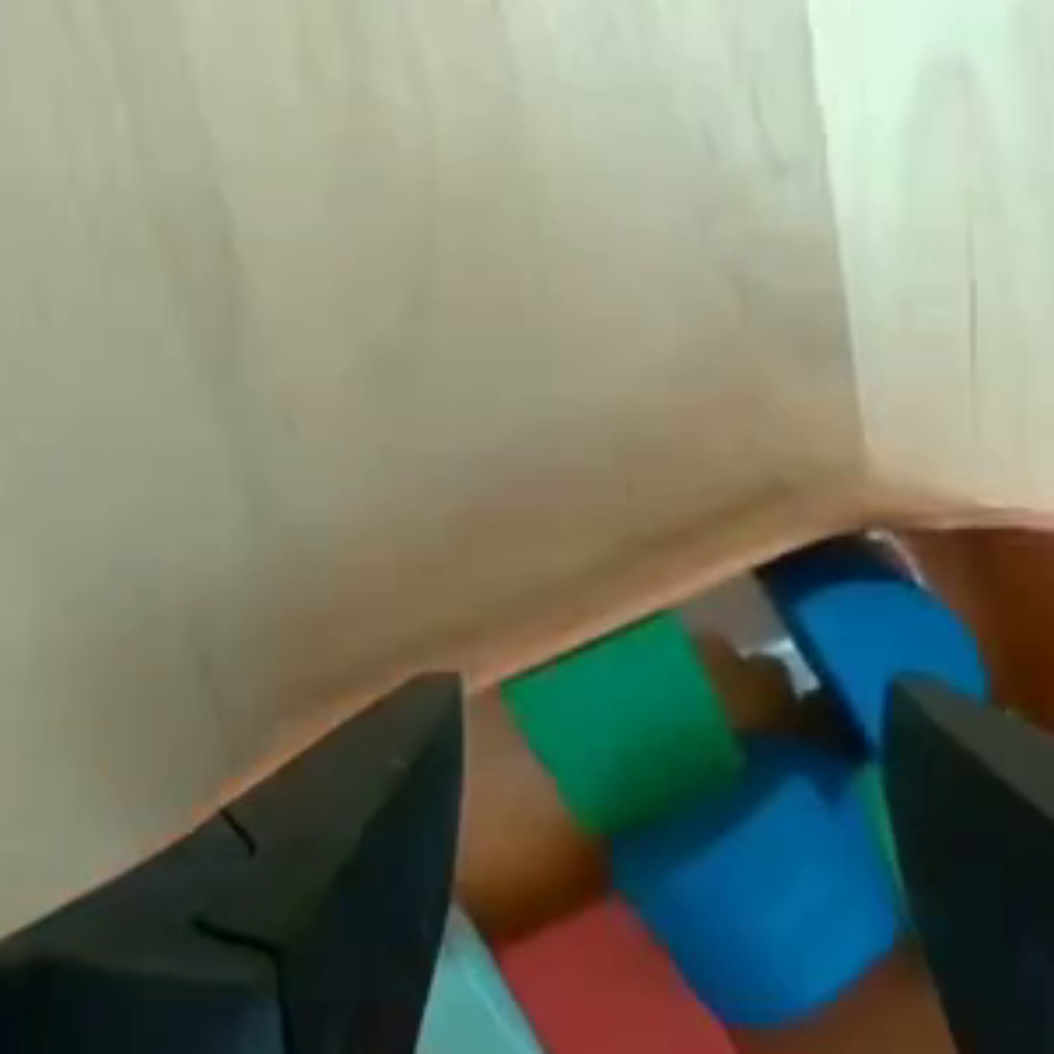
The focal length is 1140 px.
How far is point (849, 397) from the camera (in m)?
0.192
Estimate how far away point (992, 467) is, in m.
0.197
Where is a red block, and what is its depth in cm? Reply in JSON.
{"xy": [632, 1034], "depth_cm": 19.6}
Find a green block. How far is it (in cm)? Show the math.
Position in the image: (621, 719)
Edge pixels: (546, 767), (713, 687)
Size in pixels = √((713 − 546)² + (767 − 687)²) = 185 px
Actual size ≈ 2.9 cm
Distance = focal length × actual size / size in pixels = 1140 × 2.9 / 185 = 17.9 cm
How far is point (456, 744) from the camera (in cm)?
10.2
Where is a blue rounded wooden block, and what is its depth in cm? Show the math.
Position in the image: (754, 880)
Edge pixels: (672, 954), (865, 821)
Size in pixels = √((865 − 672)² + (954 − 821)²) = 234 px
Actual size ≈ 3.6 cm
Distance = focal length × actual size / size in pixels = 1140 × 3.6 / 234 = 17.5 cm
